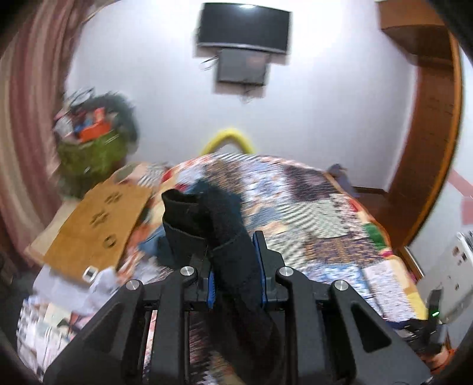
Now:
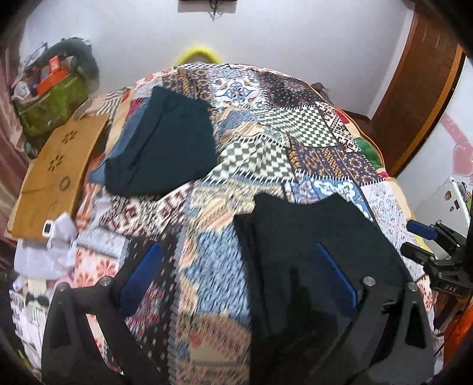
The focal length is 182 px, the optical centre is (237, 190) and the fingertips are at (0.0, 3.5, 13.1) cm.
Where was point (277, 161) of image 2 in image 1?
[295, 254]
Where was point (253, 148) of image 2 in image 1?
[277, 245]
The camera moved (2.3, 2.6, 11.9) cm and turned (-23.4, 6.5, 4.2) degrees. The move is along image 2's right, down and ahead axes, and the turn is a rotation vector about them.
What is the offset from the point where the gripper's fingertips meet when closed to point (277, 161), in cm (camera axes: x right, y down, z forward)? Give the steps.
Match in image 1: (295, 254)
Lens distortion: too large to triangulate
Depth ≈ 36.7 cm
Right of the camera ≈ 8.2 cm
Down from the camera ≈ -6.0 cm
Offset = (right, down, depth) - fingertips = (8.2, -6.0, 36.7) - (0.0, 3.5, 13.1) = (8.2, -9.5, 23.6) cm
Between the fingers? no
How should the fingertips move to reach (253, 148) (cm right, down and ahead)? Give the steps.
Match in image 1: (277, 245)
Lens distortion: too large to triangulate
Depth ≈ 35.6 cm
Right of the camera ≈ 3.2 cm
Down from the camera ≈ -8.5 cm
Offset = (right, down, depth) - fingertips = (3.2, -8.5, 35.6) - (0.0, 3.5, 13.1) = (3.2, -12.0, 22.5) cm
Between the fingers? no
